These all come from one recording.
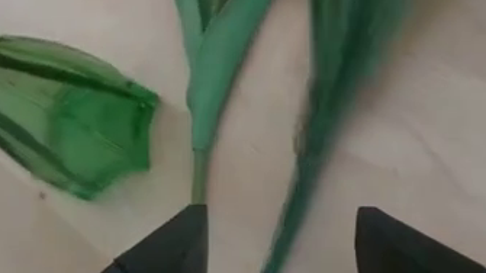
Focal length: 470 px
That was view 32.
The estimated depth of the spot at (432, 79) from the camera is 0.184 m.
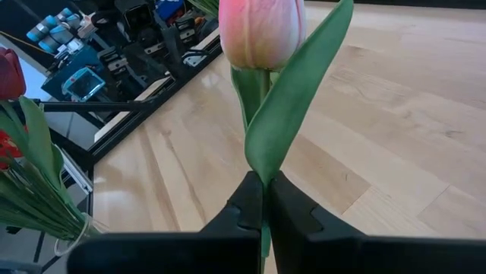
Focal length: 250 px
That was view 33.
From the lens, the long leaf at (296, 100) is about 0.097 m away.
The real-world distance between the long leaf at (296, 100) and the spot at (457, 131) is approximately 0.290 m.
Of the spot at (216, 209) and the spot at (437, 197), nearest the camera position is the spot at (437, 197).
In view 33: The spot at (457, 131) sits 0.279 m from the camera.
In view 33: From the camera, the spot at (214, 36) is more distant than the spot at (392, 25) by 0.360 m.
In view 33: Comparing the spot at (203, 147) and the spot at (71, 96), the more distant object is the spot at (71, 96).
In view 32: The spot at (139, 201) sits 0.211 m from the camera.
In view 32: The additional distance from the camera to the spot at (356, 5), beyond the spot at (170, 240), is 0.103 m.
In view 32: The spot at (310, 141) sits 0.188 m from the camera.
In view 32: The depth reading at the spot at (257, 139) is 0.200 m.
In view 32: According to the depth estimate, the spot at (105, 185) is 0.210 m from the camera.
